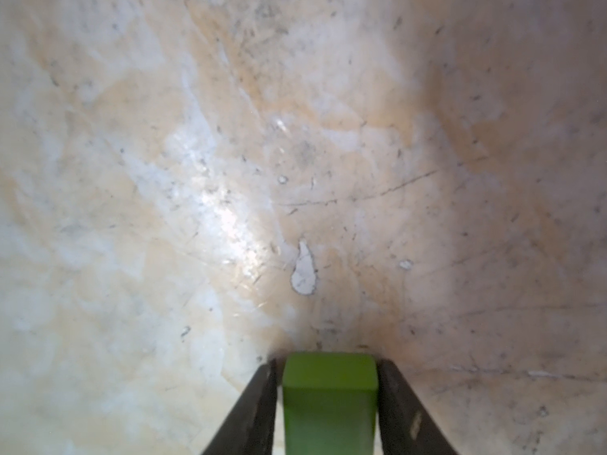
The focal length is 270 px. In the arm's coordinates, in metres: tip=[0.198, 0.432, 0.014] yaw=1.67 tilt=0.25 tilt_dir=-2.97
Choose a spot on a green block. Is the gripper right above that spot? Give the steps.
Green block: at (329, 407)
Going straight down, the gripper lands at: (322, 387)
Offset right in the picture ~ 0.002 m
Offset up in the picture ~ 0.002 m
Picture right, in the arm's axes = (cos(yaw), sin(yaw)) = (cos(1.67), sin(1.67)) = (-0.099, 0.995)
Picture up, in the arm's axes = (-sin(yaw), cos(yaw)) = (-0.995, -0.099)
Move = offset right * picture right + offset up * picture up = 0.002 * (-0.099, 0.995) + 0.002 * (-0.995, -0.099) = (-0.002, 0.002) m
New position = tip + move = (0.198, 0.432) + (-0.002, 0.002) = (0.196, 0.434) m
Length of the move = sqrt((-0.002)**2 + 0.002**2) = 0.003 m
Lined up (within 0.02 m)? 0.003 < 0.02, so yes
